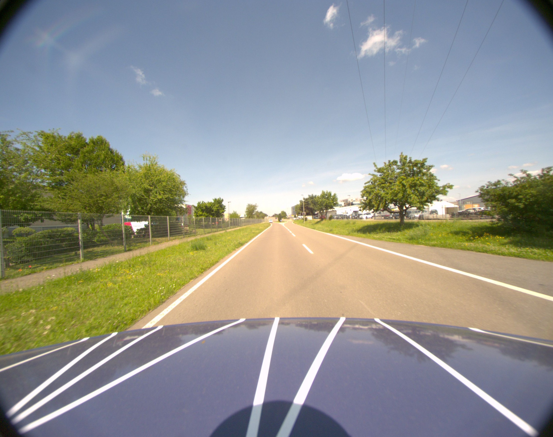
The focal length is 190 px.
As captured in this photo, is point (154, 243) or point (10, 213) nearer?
point (10, 213)

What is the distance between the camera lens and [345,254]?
884cm

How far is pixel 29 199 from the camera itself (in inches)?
308

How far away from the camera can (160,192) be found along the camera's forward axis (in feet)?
54.1

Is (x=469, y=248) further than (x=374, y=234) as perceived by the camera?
No

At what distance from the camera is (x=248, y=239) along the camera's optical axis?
15.3m

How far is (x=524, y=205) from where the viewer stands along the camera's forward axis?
8.14 metres

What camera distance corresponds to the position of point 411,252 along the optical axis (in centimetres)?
861

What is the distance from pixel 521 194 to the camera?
809 cm

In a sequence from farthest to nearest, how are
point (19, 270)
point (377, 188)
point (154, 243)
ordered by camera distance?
point (377, 188) > point (154, 243) > point (19, 270)

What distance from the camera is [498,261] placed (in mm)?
6726

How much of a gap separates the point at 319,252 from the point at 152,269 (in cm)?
687

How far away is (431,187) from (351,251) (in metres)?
9.01

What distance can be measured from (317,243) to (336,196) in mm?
29504

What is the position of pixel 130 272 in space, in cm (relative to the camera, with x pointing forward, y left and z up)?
(649, 492, -174)

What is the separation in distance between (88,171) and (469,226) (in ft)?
93.8

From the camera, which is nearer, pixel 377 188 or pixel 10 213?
pixel 10 213

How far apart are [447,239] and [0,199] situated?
1871 centimetres

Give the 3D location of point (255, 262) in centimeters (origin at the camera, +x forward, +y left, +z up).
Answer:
(769, 88, -163)

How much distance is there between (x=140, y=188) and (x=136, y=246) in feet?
16.0

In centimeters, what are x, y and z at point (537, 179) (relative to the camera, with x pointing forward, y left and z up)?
(805, -1077, 171)

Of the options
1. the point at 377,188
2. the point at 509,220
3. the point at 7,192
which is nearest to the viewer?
the point at 7,192

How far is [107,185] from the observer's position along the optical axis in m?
11.5
